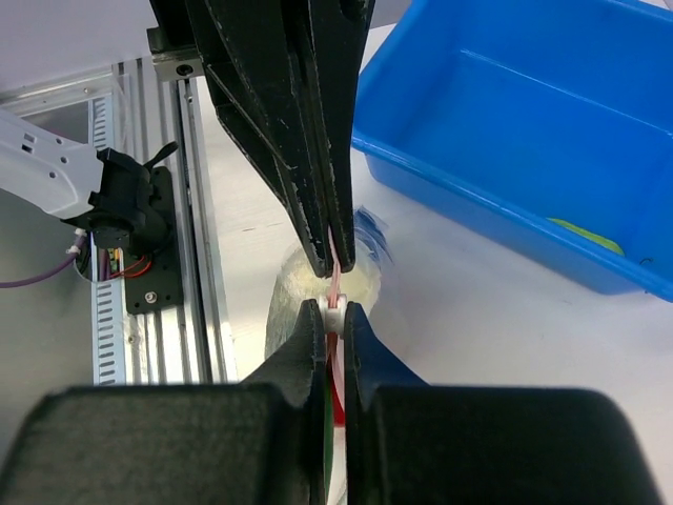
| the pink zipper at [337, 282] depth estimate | 14 cm |
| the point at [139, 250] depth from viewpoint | 51 cm |
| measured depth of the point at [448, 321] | 48 cm |
